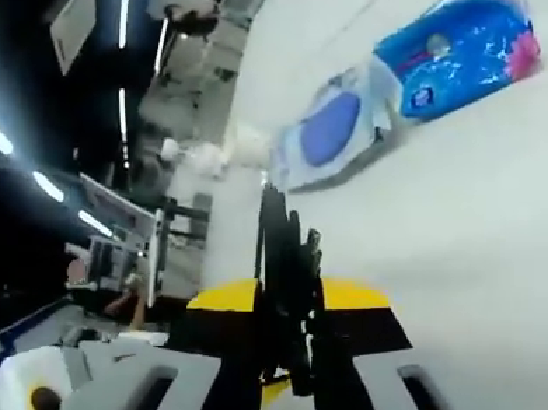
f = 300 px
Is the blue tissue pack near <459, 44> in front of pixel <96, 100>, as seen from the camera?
yes
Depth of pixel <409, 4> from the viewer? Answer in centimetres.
22.6 cm
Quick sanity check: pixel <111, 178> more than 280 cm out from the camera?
yes
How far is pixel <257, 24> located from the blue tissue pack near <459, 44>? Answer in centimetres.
97.9 cm
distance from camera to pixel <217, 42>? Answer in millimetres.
3630 mm
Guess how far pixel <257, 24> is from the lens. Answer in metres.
0.945 m
